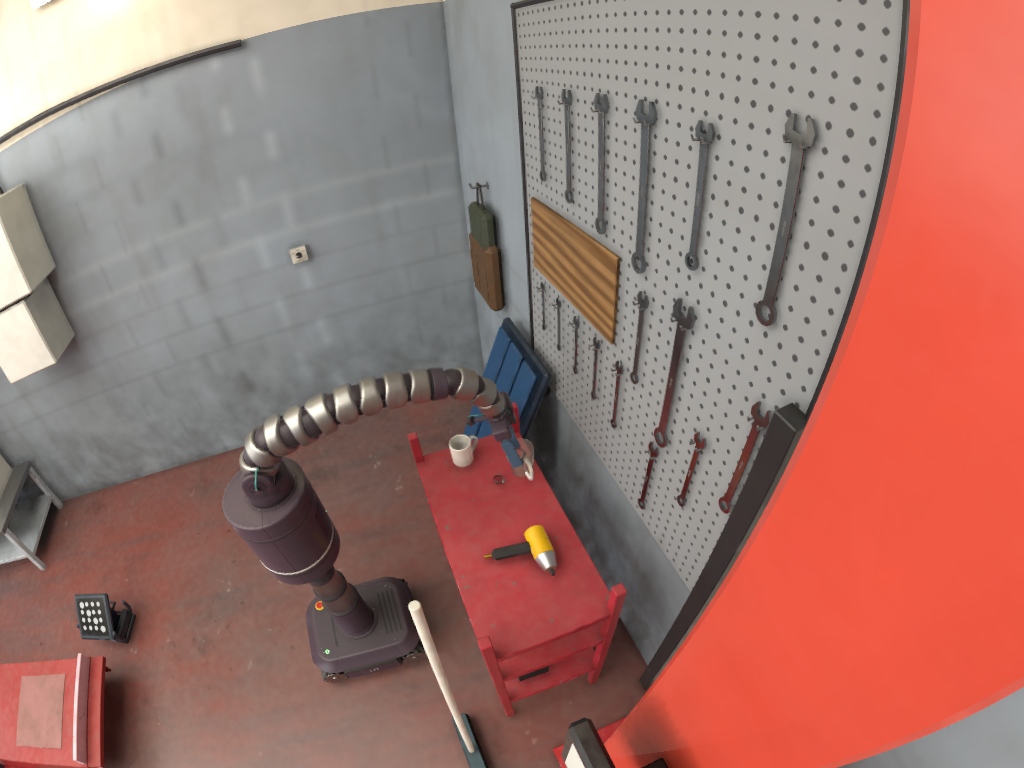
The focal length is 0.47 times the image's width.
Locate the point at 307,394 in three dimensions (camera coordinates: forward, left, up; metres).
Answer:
(3.054, 1.379, -0.071)

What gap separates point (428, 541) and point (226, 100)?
255.7 cm

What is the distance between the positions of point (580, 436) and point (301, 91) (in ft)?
7.109

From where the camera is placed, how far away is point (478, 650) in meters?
1.980

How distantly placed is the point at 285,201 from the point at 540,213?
155.2 centimetres

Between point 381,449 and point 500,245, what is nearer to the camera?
point 500,245

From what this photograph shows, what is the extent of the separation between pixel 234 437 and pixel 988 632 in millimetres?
3641

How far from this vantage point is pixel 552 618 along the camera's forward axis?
4.196 feet

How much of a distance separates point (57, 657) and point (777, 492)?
3687mm

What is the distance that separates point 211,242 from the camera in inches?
88.04

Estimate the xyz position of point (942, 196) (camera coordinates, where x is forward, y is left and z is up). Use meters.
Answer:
(0.145, -0.195, 0.085)

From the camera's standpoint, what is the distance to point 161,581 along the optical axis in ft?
7.247

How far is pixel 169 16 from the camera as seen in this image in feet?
4.699

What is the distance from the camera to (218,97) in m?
1.808

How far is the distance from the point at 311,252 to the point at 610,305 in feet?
6.346

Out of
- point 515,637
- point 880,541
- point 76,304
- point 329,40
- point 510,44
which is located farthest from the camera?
point 76,304

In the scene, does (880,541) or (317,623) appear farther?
(317,623)

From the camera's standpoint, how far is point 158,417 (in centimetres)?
267.8

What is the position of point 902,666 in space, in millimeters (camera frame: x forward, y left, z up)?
(206, -259, -188)

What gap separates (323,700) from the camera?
1.771 metres

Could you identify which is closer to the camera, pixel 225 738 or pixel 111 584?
pixel 225 738

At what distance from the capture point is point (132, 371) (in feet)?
7.953

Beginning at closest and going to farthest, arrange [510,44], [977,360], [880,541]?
[977,360]
[880,541]
[510,44]
